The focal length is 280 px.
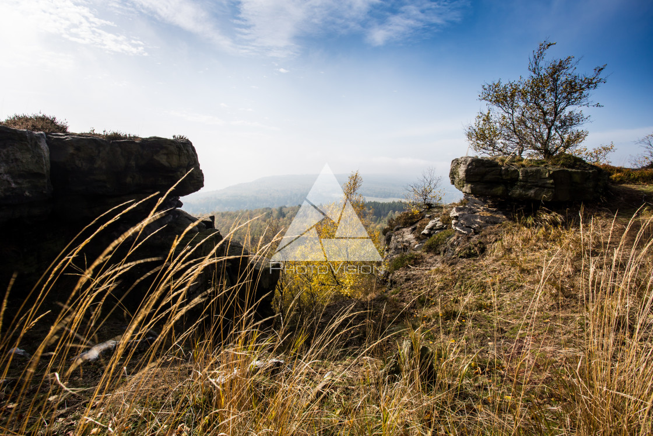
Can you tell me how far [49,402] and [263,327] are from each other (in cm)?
420

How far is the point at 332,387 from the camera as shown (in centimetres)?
262

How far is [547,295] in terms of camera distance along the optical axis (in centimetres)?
439

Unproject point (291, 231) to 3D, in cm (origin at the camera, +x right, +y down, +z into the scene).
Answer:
(-148, 57, 1195)

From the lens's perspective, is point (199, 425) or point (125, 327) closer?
point (199, 425)

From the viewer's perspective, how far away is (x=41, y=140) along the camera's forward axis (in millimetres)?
7039

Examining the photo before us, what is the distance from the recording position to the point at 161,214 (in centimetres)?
134

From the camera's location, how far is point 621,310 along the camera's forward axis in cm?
180

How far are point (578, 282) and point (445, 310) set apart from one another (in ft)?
6.91

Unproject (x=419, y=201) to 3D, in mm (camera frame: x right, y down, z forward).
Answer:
(5276, -926, 15914)

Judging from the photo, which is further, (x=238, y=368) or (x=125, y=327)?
(x=125, y=327)

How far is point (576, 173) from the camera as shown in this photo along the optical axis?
745 centimetres

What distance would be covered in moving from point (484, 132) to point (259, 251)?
1271 cm

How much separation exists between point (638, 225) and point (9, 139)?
13.9 m

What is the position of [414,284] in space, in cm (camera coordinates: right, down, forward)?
(230, 173, 729)

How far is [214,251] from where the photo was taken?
5.56 feet

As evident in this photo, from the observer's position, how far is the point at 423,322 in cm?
466

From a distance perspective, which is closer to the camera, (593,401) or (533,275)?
(593,401)

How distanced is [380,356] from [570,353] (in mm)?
1866

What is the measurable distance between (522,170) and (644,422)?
8.08 m

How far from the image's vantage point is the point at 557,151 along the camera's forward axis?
34.6ft

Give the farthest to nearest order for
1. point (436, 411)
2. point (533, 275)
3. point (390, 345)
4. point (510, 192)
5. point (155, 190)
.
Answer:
1. point (155, 190)
2. point (510, 192)
3. point (533, 275)
4. point (390, 345)
5. point (436, 411)

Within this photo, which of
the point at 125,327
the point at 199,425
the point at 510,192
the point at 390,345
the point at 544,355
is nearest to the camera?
the point at 199,425
